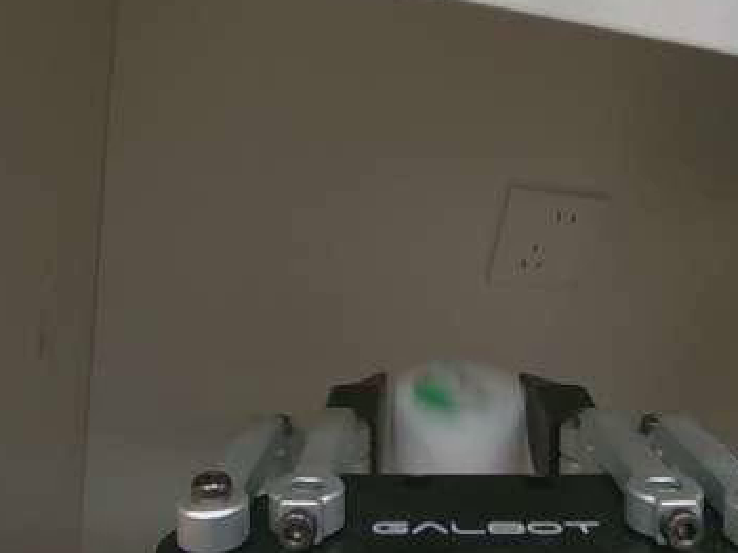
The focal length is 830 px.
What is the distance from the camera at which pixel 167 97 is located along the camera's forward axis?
23.83 inches

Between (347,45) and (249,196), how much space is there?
0.140 m

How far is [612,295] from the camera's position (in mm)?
729

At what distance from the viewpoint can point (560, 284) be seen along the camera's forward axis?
714mm

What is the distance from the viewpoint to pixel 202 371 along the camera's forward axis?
698mm

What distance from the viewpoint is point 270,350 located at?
0.698 metres

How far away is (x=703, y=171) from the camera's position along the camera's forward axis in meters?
0.705

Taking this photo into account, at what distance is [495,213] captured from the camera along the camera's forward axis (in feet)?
2.225

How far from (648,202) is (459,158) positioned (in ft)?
0.589

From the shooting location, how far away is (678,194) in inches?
27.81

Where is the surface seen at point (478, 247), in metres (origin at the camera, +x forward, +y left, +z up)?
(0.688, -0.092, 0.025)

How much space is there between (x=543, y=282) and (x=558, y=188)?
3.35 inches

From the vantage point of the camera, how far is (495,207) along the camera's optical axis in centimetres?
67.7

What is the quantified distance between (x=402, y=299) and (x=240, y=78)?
0.224 metres

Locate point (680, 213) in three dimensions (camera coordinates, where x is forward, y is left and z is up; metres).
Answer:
(0.712, -0.276, 0.056)

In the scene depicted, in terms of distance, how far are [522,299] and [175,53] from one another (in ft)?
1.147

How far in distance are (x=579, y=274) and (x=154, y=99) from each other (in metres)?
0.380

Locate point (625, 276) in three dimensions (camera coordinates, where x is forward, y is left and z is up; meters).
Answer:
(0.723, -0.229, 0.000)
